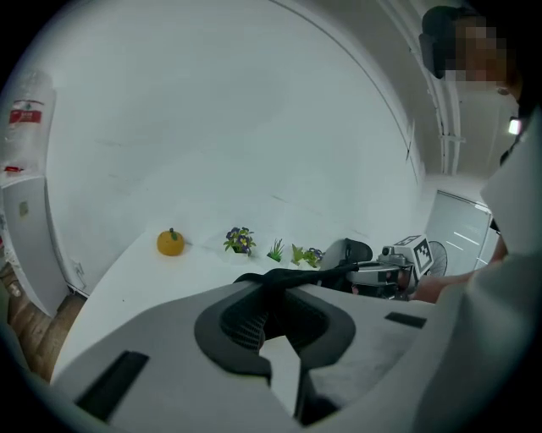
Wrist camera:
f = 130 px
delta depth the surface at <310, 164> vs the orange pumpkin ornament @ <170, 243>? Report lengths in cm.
20.0 cm
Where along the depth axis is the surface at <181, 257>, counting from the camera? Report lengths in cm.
40.0 cm
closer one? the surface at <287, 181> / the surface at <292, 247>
The surface at <287, 181>
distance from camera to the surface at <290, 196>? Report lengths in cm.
58.3 cm
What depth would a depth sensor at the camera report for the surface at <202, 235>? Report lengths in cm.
49.7 cm
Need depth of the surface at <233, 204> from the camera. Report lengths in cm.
50.5 cm
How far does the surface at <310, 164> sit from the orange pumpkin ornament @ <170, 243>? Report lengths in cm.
66.3 cm
